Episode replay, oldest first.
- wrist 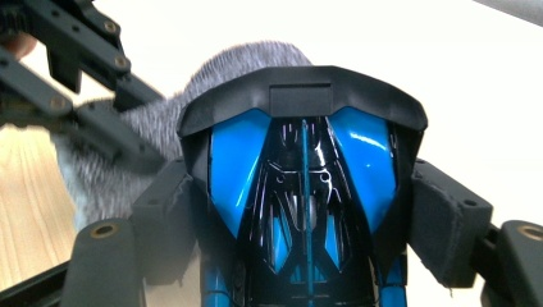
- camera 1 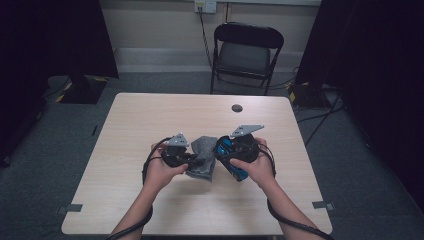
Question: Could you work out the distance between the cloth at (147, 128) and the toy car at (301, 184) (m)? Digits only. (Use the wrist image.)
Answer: 0.081

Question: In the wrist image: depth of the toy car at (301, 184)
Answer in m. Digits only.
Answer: 0.077

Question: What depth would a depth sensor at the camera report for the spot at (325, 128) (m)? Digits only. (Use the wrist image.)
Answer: 0.075

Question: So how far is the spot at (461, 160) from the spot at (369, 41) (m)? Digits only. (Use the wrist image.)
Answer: 0.167

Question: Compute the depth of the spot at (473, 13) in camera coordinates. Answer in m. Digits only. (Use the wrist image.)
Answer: 0.334

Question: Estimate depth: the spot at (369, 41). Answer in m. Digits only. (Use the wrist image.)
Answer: 0.317

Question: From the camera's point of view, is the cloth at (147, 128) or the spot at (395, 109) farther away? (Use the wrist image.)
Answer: cloth at (147, 128)

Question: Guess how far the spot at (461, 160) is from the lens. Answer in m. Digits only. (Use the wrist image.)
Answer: 0.228

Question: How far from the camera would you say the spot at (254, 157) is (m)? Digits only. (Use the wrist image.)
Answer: 0.076

